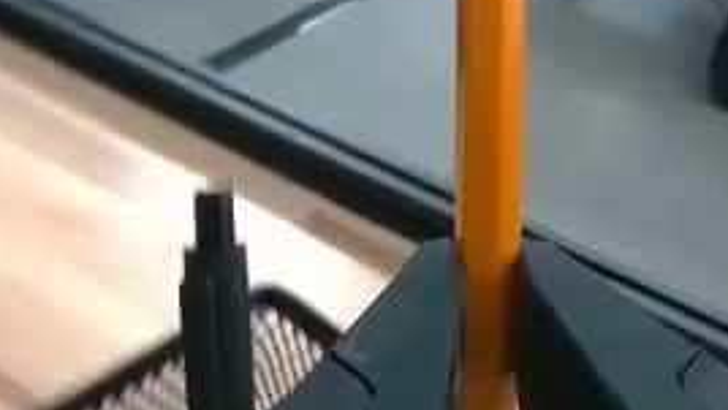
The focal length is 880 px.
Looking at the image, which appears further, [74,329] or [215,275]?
[74,329]

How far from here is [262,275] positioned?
1.042 ft

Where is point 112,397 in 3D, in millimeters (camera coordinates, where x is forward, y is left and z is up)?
(261, 71, -54)

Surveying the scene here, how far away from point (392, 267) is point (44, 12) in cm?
20.6

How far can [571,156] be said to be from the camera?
2.285 m

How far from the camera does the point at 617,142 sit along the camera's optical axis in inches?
93.79

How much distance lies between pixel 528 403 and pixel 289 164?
27.6 centimetres

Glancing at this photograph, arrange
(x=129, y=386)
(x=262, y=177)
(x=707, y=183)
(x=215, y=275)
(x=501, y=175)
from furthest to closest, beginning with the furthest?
(x=707, y=183) > (x=262, y=177) > (x=129, y=386) > (x=215, y=275) > (x=501, y=175)

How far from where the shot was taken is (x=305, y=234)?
340 millimetres

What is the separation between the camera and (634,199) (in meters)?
2.188

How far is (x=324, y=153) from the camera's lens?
0.360 meters

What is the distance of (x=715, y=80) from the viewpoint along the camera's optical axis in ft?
8.911

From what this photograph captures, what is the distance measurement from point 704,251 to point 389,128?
813 mm

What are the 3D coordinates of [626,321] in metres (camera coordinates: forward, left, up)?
(0.081, -0.024, -0.011)

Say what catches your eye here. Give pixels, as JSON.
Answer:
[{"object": "black mesh organizer", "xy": [267, 367]}, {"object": "dark pen", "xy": [213, 302]}]

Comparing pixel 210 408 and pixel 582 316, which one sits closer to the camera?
pixel 582 316

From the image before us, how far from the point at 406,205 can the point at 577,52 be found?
2.551m

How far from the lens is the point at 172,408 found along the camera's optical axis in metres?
0.264
